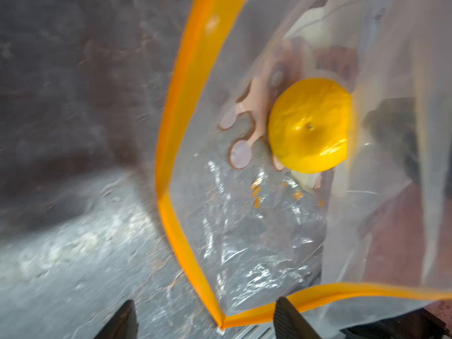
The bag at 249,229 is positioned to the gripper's right.
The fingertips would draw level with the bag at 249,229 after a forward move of 0.127 m.
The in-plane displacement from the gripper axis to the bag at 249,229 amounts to 0.048 m right and 0.055 m down.
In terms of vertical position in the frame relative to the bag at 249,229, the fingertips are further down.
